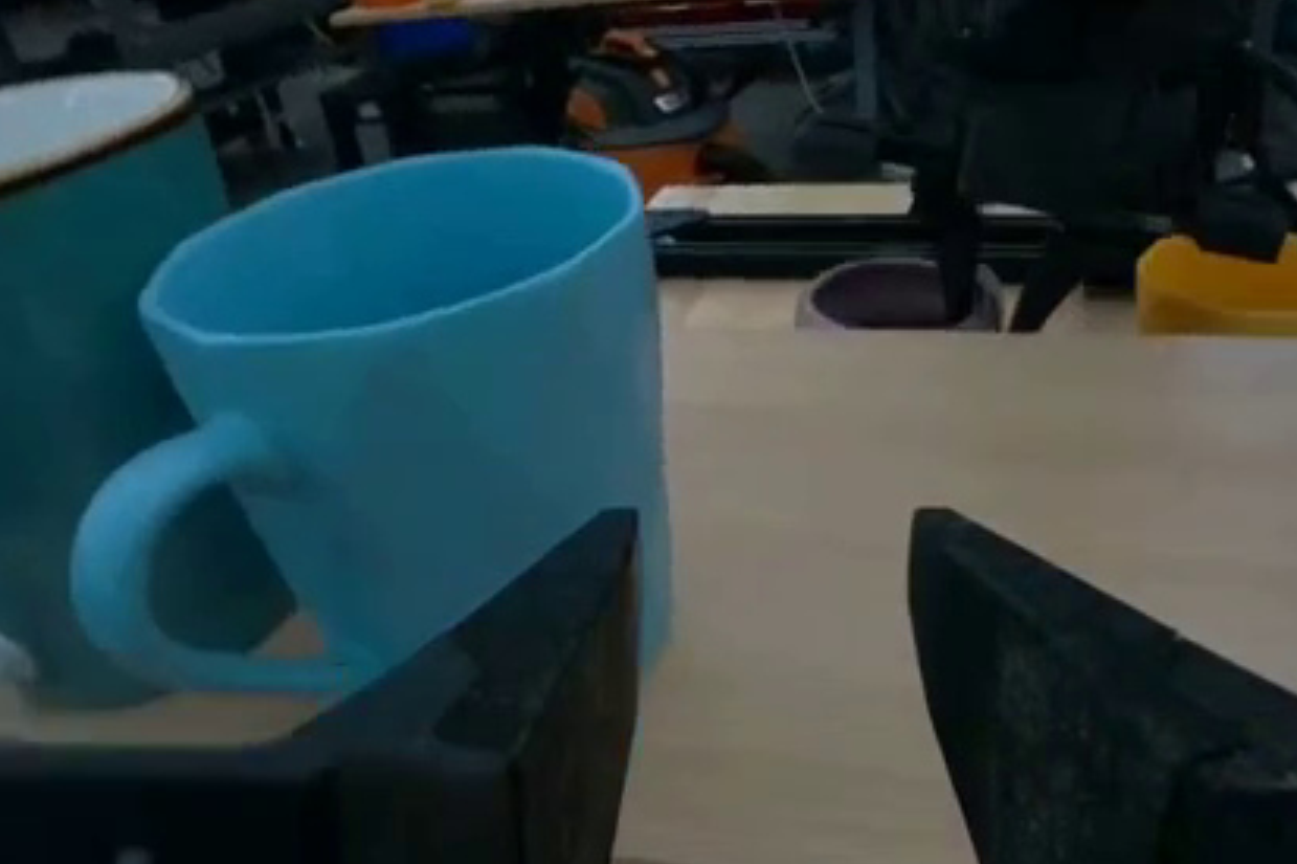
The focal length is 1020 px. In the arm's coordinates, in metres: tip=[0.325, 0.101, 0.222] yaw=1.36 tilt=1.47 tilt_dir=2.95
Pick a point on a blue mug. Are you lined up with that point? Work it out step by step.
Blue mug: at (428, 394)
Spot straight below the gripper: below the picture
Offset right in the picture ≈ -0.052 m
Offset up in the picture ≈ 0.048 m
Picture right, in the arm's axes = (cos(yaw), sin(yaw)) = (cos(1.36), sin(1.36)) = (0.209, 0.978)
Picture up, in the arm's axes = (-sin(yaw), cos(yaw)) = (-0.978, 0.209)
Move = offset right * picture right + offset up * picture up = -0.052 * (0.209, 0.978) + 0.048 * (-0.978, 0.209) = (-0.058, -0.041) m
Goal = tip + move = (0.325, 0.101) + (-0.058, -0.041) = (0.267, 0.060) m
Length of the move = sqrt((-0.058)^2 + (-0.041)^2) = 0.071 m
Lined up (within 0.02 m)? 0.071 >= 0.02, so no
